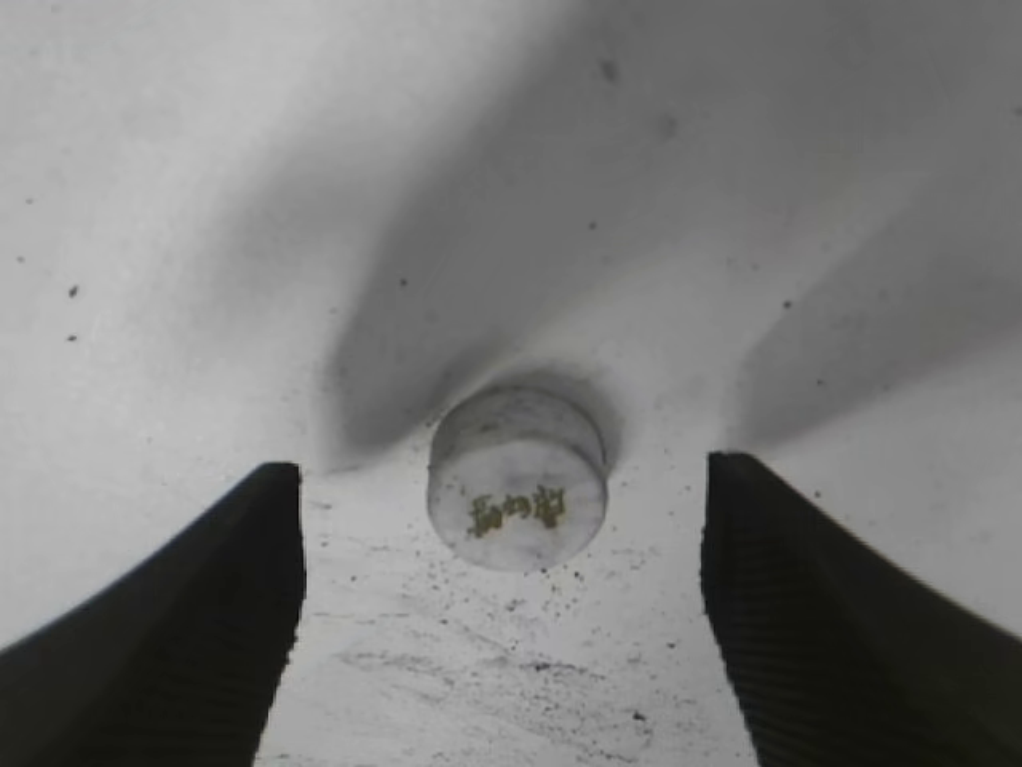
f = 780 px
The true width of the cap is 1.1 inches.
